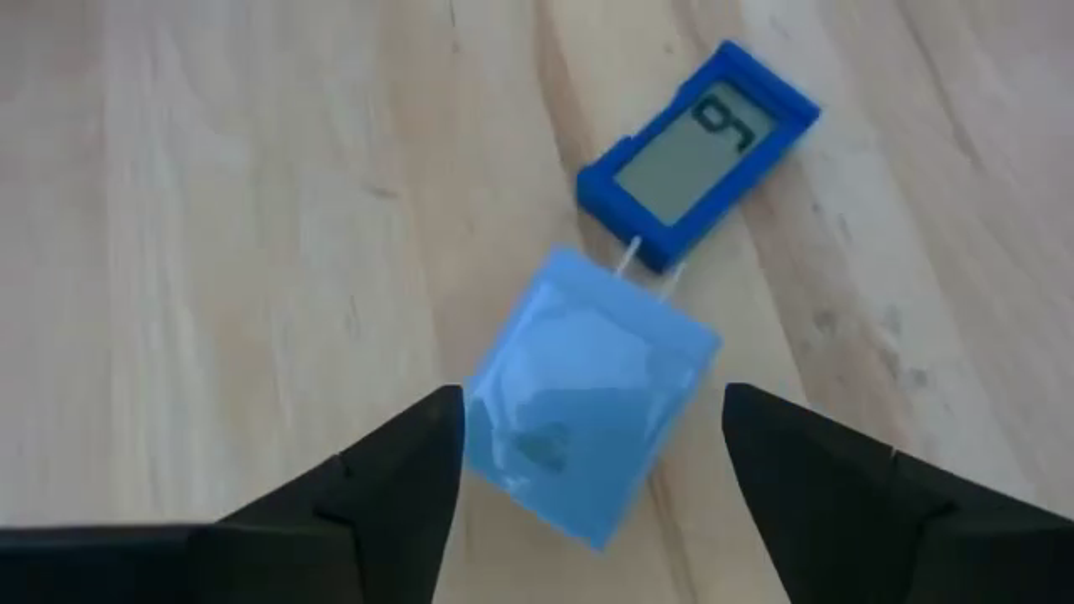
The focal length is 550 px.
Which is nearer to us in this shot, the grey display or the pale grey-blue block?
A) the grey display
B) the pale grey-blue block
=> B
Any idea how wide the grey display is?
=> 0.8 inches
